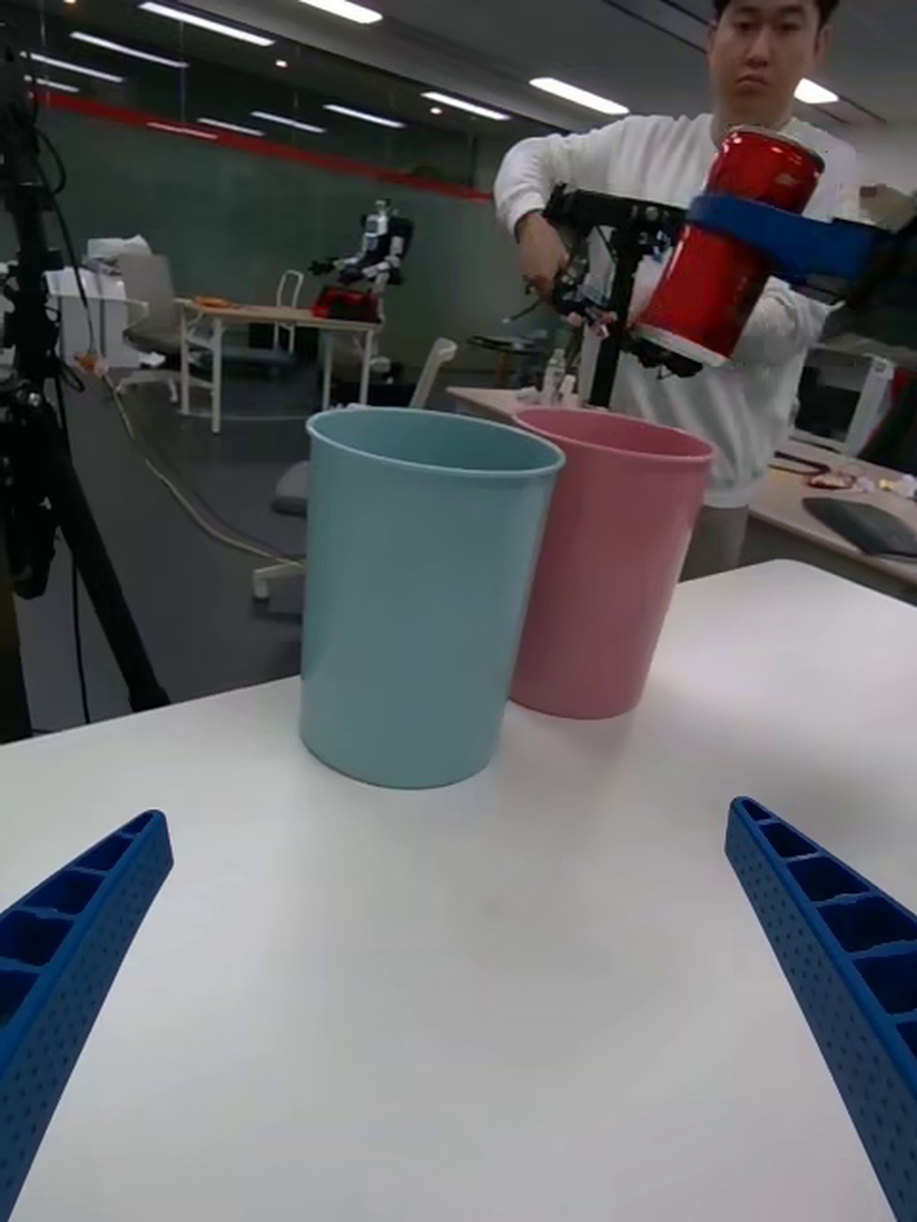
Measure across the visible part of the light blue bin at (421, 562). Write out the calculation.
Actual size ≈ 24.1 cm
Edge pixels: (425, 786), (437, 414)
Apparent size = √((437 - 425)² + (786 - 414)²) = 372 px
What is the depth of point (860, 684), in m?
0.695
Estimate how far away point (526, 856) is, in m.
0.416
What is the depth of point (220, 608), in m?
2.294
